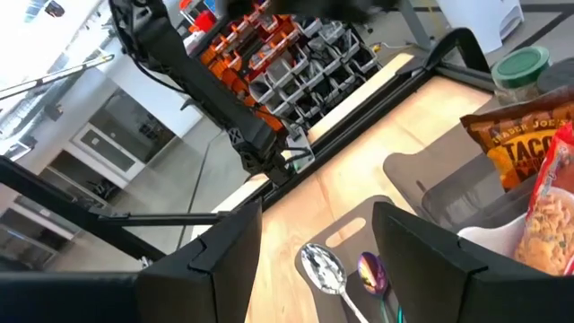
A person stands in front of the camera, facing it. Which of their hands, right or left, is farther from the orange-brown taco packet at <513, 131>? right
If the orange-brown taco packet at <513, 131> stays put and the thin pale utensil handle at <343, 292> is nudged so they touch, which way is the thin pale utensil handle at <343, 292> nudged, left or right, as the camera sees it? right
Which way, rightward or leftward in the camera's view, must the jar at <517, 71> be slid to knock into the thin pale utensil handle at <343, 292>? leftward
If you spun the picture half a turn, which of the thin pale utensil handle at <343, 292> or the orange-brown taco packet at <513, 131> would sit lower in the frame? the orange-brown taco packet
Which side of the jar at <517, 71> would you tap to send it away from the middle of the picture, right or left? left
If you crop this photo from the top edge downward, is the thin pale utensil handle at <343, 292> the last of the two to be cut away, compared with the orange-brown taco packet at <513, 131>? yes
